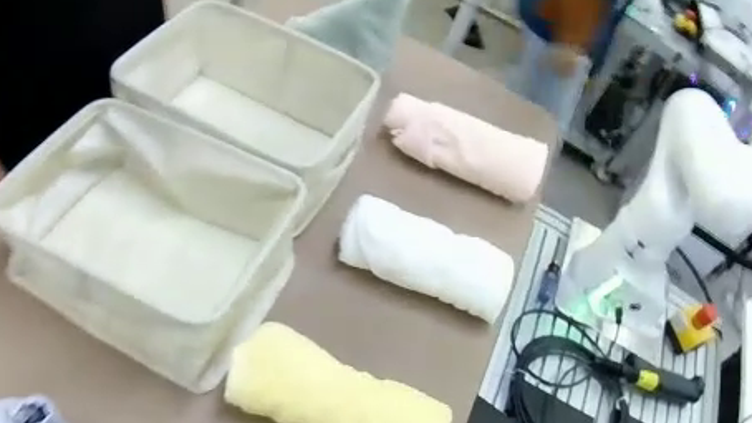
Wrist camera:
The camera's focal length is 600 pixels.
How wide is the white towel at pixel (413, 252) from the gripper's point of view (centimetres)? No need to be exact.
It's about 9 cm across.

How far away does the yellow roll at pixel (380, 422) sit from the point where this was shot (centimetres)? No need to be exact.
The depth is 56 cm.

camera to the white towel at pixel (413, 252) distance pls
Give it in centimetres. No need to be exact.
Close to 68 cm.

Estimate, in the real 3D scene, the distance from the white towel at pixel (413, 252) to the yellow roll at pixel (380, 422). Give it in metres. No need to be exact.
Just about 0.21 m.

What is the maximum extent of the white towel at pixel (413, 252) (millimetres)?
around 212 mm

